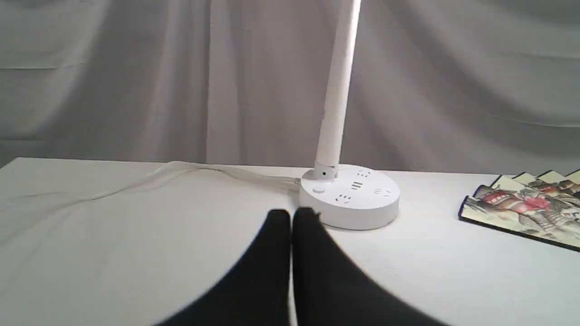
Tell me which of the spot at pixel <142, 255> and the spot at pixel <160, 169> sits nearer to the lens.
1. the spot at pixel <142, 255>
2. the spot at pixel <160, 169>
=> 1.
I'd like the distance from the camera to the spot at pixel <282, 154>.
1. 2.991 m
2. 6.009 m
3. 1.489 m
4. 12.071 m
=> 3.
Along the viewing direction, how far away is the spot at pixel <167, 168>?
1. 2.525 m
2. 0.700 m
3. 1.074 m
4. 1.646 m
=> 2.
